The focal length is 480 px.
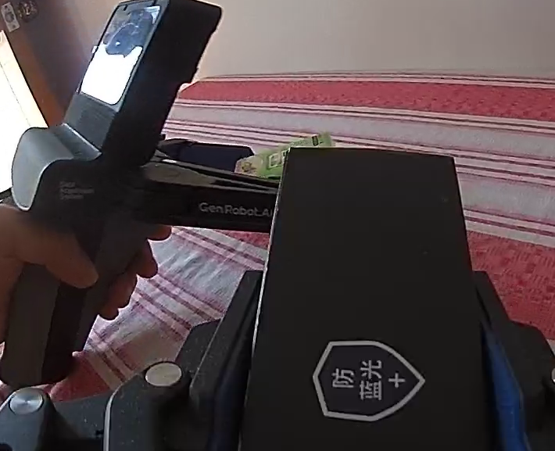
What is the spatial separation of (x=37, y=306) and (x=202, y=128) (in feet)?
1.066

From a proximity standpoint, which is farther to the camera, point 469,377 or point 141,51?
point 141,51

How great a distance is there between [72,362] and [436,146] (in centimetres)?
27.7

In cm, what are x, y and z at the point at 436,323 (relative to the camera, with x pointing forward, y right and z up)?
(8.9, 3.0, -2.0)

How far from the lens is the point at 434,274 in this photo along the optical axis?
9.7cm

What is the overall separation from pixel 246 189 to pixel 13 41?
0.923 m

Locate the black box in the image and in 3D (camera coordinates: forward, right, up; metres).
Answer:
(364,245), at (0.103, 0.019, -0.004)

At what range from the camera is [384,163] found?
0.121 metres

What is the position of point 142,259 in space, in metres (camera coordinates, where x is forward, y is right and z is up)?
(0.253, -0.072, -0.020)

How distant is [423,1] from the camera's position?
375mm

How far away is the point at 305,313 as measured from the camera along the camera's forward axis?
0.302 feet

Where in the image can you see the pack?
(286, 159)

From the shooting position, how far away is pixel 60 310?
22.2 cm

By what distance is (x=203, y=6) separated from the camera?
203 millimetres

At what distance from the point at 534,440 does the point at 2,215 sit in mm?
212

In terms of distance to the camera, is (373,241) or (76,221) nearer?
(373,241)

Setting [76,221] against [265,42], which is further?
[265,42]

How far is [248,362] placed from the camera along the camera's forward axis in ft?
0.299

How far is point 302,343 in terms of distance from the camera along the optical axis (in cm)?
8.8
